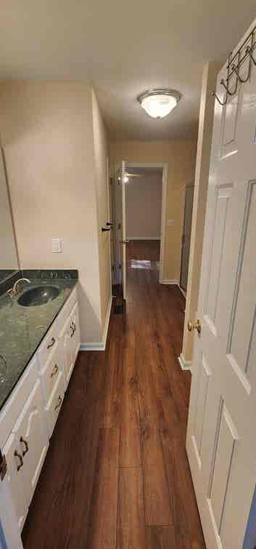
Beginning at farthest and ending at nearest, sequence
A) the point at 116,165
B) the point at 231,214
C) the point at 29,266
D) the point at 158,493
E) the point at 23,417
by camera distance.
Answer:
1. the point at 116,165
2. the point at 29,266
3. the point at 158,493
4. the point at 23,417
5. the point at 231,214

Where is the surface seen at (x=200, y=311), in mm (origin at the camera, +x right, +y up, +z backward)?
(375, -190, -1253)

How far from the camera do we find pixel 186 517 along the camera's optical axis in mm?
1267

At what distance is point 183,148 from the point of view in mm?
3657

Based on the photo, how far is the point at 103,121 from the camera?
2.67 meters

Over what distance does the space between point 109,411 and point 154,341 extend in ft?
3.37

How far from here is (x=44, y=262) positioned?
225 cm

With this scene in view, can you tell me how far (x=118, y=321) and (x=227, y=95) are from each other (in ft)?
8.74

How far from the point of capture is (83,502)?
4.34 ft

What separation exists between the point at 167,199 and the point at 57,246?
7.75 feet

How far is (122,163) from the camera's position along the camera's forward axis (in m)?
2.68

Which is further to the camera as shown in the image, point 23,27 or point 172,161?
point 172,161

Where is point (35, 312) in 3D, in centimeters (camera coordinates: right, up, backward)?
(-62, -25, -163)

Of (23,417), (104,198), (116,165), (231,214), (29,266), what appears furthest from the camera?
(116,165)

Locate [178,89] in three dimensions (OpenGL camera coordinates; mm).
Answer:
(411, 1492, -1931)

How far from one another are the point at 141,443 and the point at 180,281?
9.66 ft

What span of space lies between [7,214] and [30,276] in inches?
22.9

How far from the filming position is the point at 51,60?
1.51 meters

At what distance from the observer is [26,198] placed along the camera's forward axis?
6.78ft

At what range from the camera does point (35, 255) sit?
7.32 ft

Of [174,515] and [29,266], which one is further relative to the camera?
[29,266]

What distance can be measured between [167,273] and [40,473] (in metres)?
3.42

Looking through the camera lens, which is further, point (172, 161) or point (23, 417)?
point (172, 161)
